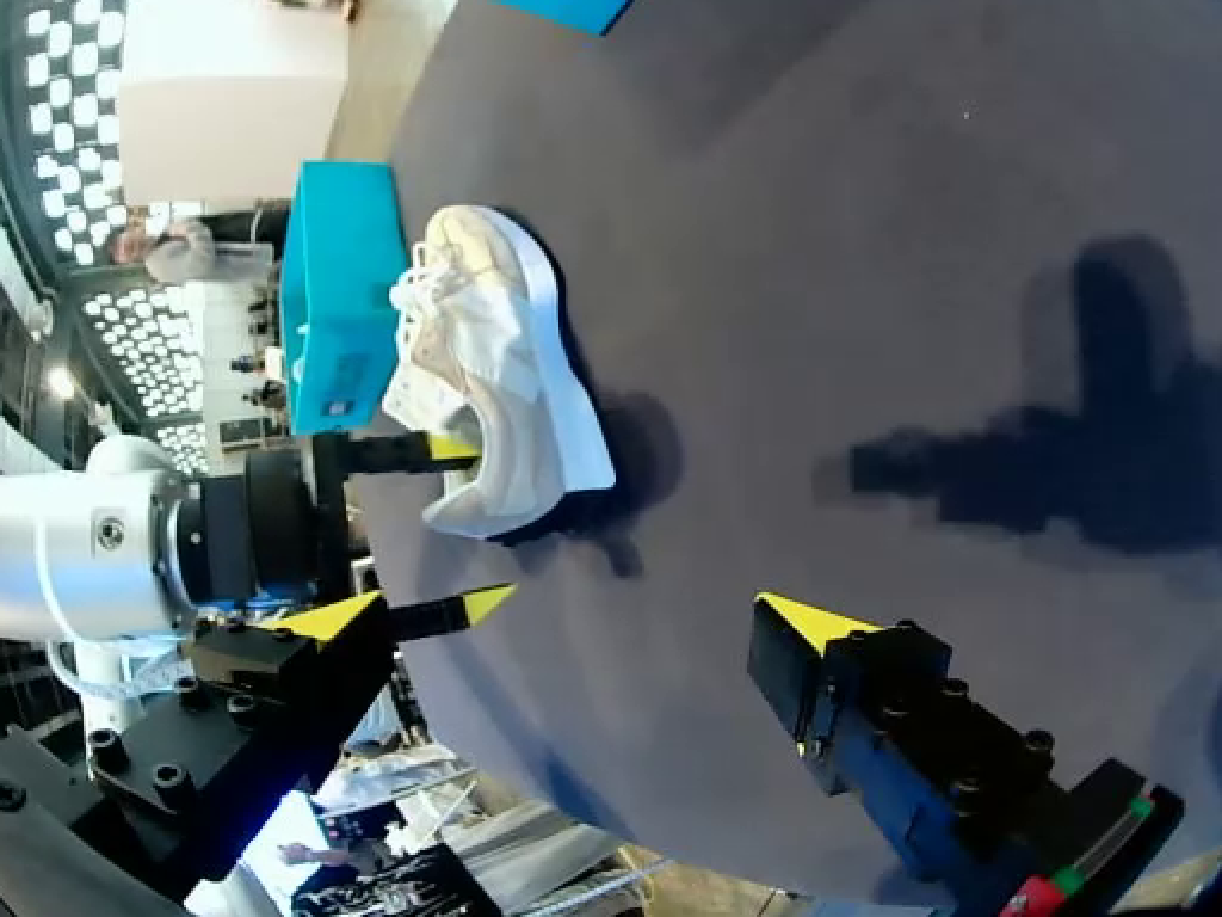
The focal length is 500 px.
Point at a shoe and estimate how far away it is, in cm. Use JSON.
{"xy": [492, 371], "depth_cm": 31.5}
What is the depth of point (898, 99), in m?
0.154
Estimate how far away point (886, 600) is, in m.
0.193
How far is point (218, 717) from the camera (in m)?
0.053
